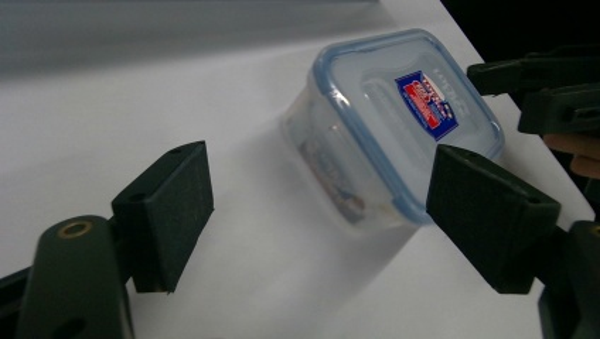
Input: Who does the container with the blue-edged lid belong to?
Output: The photo can't tell me who owns it.
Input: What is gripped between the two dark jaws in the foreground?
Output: Nothing, the jaws are open
Input: Let me know the depth of the surface at (401, 158). In mm, please.
Output: 133 mm.
Input: the depth at the surface at (365, 270)? In mm, please.
Output: 162 mm.
Input: What distance is the red-blue label at (428, 105) from the camera at? In mm, please.
Output: 160 mm.
Input: How far from the camera would you say the surface at (101, 249) is? In mm, please.
Output: 61 mm.
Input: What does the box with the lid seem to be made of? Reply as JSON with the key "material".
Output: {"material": "plastic"}
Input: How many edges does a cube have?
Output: A cube has 12 edges.
